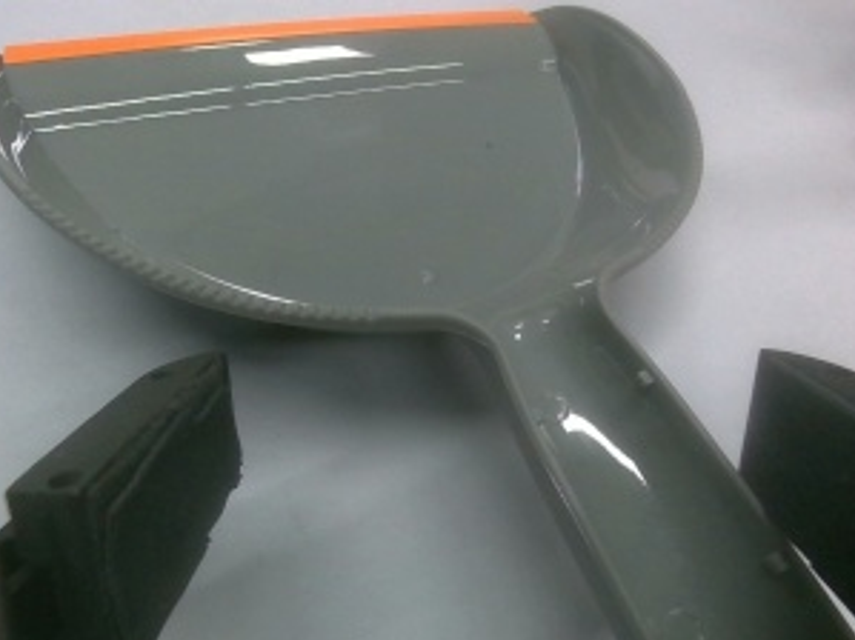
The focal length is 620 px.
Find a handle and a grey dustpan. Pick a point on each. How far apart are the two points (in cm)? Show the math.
Handle: pixel (722, 615), depth: about 8.5 cm
Grey dustpan: pixel (410, 172), depth: about 17.8 cm
Difference across the image: about 9.8 cm
Depth difference = 17.8 - 8.5 = 9.3 cm
Straight-line distance = sqrt(difference across the image^2 + depth difference^2) = sqrt(9.8^2 + 9.3^2) = 13.5 cm
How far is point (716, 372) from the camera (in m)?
0.15
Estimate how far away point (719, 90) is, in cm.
23.3
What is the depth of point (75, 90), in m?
0.17
